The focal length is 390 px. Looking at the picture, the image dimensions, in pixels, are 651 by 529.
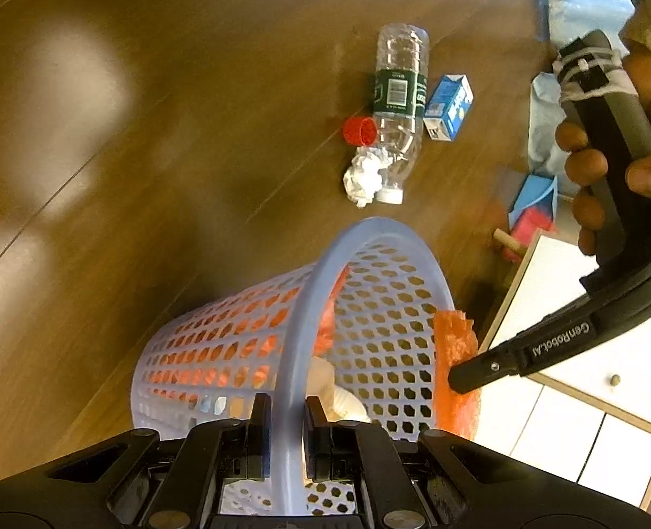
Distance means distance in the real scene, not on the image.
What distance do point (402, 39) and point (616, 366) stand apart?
0.704 m

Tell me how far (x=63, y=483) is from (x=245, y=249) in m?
0.327

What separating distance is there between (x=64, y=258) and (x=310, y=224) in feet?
0.854

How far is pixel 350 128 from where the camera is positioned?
0.430 m

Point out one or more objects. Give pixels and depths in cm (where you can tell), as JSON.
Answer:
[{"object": "brown wooden floor", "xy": [19, 206], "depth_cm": 20.8}, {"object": "crumpled white paper ball", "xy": [363, 180], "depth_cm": 44.9}, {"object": "small blue carton", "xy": [449, 106], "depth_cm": 54.4}, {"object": "red cap", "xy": [359, 131], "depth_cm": 42.5}, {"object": "clear plastic bottle", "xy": [396, 110]}]

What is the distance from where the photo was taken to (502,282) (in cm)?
115.4

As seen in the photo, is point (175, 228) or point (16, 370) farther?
point (175, 228)

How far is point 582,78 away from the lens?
0.576ft

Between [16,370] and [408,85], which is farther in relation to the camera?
[408,85]

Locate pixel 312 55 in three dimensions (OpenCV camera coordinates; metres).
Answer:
(-0.009, -0.219, 0.372)

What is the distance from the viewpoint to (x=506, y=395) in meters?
0.685

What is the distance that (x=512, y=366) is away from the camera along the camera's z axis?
217 mm

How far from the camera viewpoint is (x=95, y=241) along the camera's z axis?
0.259 m

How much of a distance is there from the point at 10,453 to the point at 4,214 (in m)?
0.197

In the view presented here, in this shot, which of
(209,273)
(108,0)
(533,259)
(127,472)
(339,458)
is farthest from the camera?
(533,259)

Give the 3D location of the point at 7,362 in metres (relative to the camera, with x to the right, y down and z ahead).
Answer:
(-0.234, 0.066, 0.217)

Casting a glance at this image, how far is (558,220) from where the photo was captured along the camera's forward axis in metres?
1.219

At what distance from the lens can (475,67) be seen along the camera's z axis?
0.686 meters
